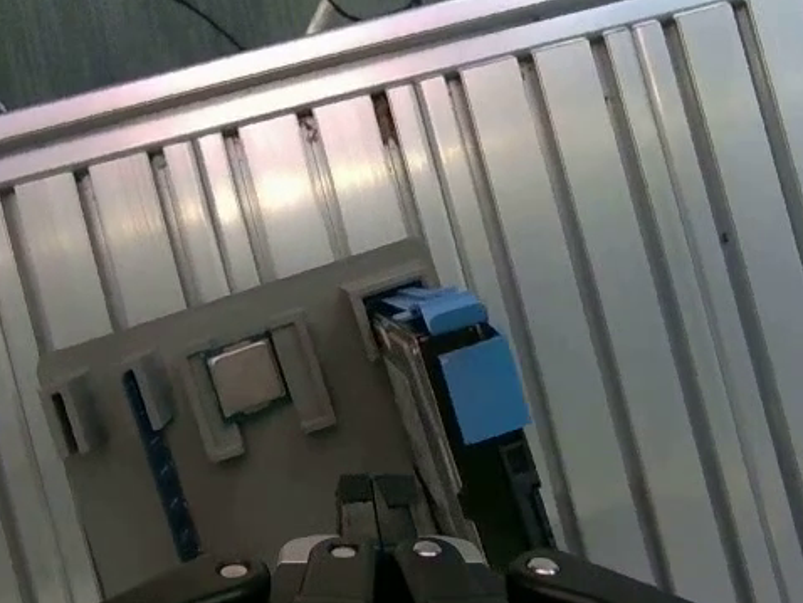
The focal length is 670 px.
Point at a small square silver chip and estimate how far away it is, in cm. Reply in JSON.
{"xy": [244, 375], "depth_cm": 32.6}
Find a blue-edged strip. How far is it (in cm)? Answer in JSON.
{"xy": [157, 454], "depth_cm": 31.7}
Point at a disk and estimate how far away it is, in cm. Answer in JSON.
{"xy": [434, 351], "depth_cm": 18.9}
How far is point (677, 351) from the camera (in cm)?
35.0
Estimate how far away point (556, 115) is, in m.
0.350
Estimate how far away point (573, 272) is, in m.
0.349
